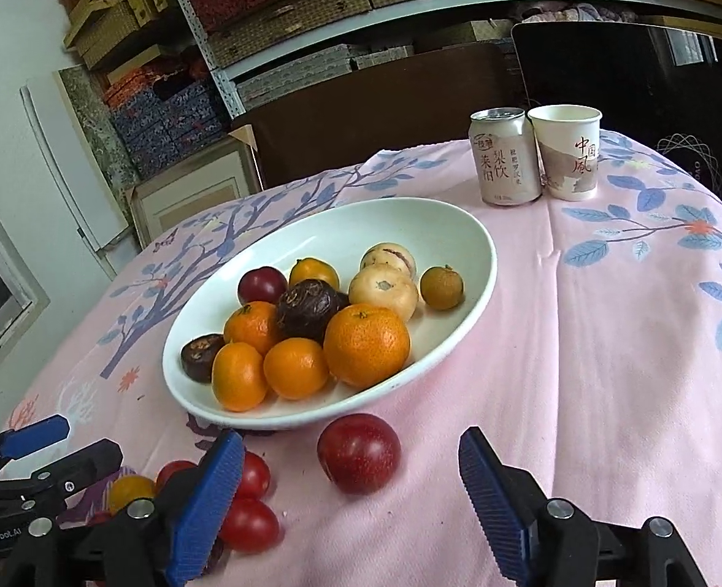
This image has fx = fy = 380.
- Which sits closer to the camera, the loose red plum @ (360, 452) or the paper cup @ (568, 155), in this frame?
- the loose red plum
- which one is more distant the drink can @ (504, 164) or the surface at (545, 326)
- the drink can @ (504, 164)
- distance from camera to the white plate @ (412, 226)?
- roughly 325 millimeters
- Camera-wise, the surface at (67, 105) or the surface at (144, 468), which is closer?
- the surface at (144, 468)
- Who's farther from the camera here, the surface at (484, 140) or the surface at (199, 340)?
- the surface at (484, 140)
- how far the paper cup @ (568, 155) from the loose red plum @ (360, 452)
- roughly 303 millimeters
